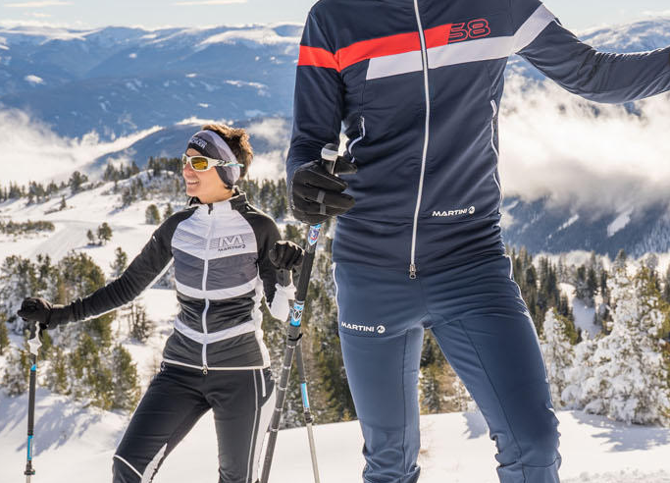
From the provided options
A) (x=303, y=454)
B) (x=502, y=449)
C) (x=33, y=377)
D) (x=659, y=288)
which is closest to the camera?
(x=502, y=449)

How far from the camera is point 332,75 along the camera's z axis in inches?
150

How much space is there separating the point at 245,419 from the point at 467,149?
297 cm

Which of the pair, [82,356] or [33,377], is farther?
[82,356]

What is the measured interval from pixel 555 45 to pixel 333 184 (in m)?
1.27

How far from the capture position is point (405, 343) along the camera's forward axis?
12.8 feet

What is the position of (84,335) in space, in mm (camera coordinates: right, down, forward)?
(-15387, 5659, 53164)

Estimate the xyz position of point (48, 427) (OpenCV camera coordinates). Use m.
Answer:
(-11.27, 7.24, 34.35)

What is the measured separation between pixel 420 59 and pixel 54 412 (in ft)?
114

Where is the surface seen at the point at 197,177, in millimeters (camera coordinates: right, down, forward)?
(-950, -455, 5877)

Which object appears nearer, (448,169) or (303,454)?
(448,169)

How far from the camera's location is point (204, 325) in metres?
5.91

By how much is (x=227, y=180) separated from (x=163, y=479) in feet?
51.2

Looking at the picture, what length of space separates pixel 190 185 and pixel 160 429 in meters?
1.66

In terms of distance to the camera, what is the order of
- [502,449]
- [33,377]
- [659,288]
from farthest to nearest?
[659,288] → [33,377] → [502,449]

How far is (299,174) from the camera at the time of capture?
11.8 feet

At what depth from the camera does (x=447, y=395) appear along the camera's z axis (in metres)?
47.8

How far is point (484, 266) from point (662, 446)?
1840 centimetres

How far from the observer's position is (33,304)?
626 centimetres

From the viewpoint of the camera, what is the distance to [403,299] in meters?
3.77

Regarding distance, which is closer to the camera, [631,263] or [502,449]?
[502,449]

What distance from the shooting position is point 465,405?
4870 cm

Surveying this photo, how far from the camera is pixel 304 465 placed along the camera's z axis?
1876cm
